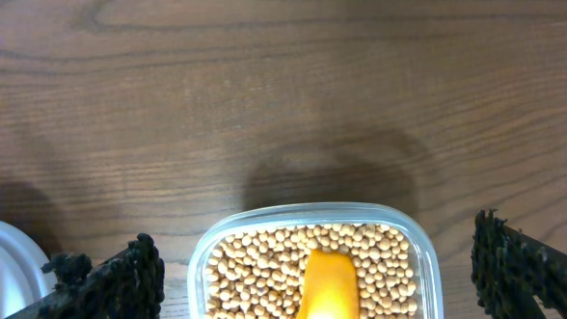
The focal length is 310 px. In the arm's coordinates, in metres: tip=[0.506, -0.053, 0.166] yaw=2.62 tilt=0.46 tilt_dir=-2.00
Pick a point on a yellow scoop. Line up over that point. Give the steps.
Yellow scoop: pixel (331, 288)
Spot straight below the gripper: (314, 202)
Offset right in the image ≈ 0.011 m
Offset up in the image ≈ -0.050 m
Image right, in the arm's axes = (cos(yaw), sin(yaw)) = (cos(2.62), sin(2.62)) = (-0.867, 0.498)
Image up, in the arm's axes = (-sin(yaw), cos(yaw)) = (-0.498, -0.867)
Move = offset right × image right + offset up × image up = 0.011 × (-0.867, 0.498) + (-0.050) × (-0.498, -0.867) = (0.015, 0.049) m
Target = tip + move = (0.506, -0.053) + (0.015, 0.049) = (0.521, -0.004) m
Distance to move = √(0.015² + 0.049²) = 0.051 m
Already lined up (within 0.02 m)? 0.051 ≥ 0.02, so no
